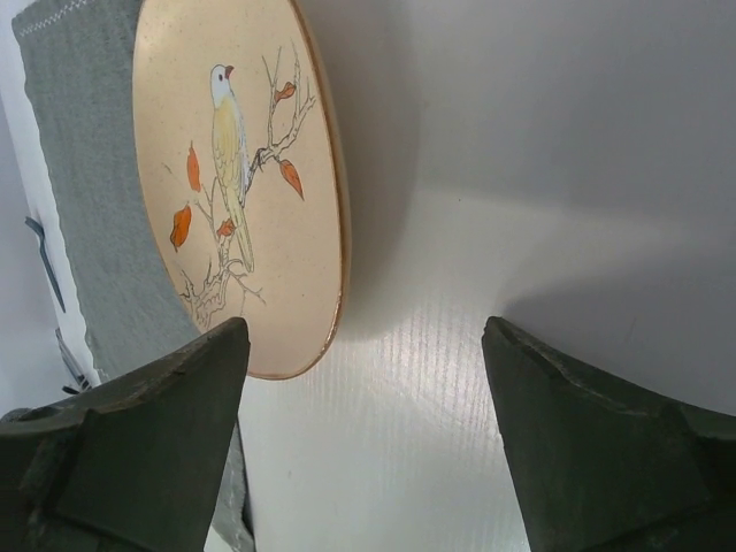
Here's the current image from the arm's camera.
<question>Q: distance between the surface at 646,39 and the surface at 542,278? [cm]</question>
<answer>6.6 centimeters</answer>
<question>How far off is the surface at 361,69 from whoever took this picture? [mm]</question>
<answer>167 millimeters</answer>
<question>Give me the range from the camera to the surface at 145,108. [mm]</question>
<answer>262 millimeters</answer>
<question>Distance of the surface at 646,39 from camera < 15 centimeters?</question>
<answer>yes</answer>
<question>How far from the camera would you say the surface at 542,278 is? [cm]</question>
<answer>13.5 centimeters</answer>
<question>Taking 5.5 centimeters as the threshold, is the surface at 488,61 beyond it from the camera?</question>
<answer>yes</answer>
